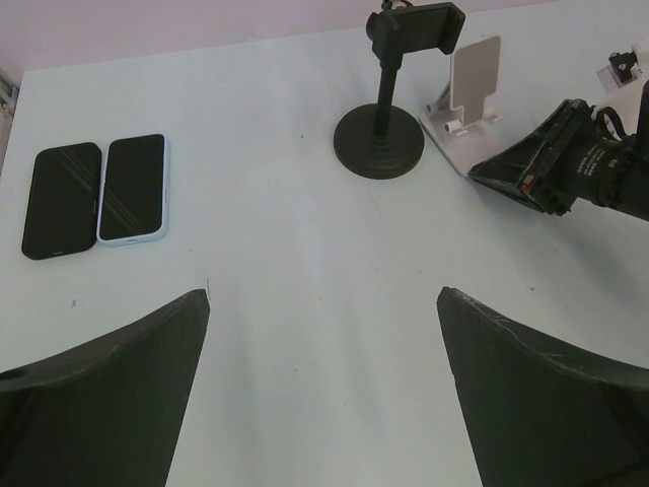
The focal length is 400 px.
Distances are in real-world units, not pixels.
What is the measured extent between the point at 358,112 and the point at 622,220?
333 millimetres

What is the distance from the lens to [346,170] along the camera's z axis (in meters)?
0.48

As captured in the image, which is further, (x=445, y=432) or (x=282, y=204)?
(x=282, y=204)

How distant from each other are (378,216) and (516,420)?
1.214 feet

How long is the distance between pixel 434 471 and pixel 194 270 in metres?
0.30

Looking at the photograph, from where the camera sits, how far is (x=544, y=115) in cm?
52.0

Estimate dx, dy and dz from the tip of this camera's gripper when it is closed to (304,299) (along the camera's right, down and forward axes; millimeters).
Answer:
(-22, 36, 257)

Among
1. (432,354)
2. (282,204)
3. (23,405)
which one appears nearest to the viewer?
(23,405)

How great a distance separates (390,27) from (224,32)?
346 mm

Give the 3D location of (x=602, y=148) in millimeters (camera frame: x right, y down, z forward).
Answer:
(241, -86, 344)

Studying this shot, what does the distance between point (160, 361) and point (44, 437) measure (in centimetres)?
4.3

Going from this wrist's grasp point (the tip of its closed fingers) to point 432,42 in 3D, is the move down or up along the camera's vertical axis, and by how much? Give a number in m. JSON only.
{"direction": "up", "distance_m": 0.198}

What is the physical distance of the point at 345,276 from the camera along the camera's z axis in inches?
16.45

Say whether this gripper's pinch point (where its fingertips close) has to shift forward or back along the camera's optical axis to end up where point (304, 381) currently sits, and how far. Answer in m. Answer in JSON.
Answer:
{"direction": "forward", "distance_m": 0.220}

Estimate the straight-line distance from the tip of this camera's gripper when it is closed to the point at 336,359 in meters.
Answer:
0.25

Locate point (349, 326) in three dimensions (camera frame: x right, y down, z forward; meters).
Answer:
(0.021, 0.079, 0.394)

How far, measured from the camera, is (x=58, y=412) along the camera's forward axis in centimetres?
6.8

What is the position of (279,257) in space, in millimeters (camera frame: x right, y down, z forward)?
(-52, 11, 428)

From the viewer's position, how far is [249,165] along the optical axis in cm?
48.4

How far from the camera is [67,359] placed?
0.08 meters

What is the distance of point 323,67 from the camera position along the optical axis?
1.847 feet

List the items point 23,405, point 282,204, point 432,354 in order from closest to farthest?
point 23,405
point 432,354
point 282,204

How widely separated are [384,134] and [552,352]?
0.42 meters

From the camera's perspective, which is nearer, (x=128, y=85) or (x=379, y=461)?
(x=379, y=461)

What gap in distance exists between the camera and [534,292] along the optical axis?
0.41m

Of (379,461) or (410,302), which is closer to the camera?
(379,461)

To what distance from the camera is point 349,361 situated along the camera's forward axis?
0.38 metres
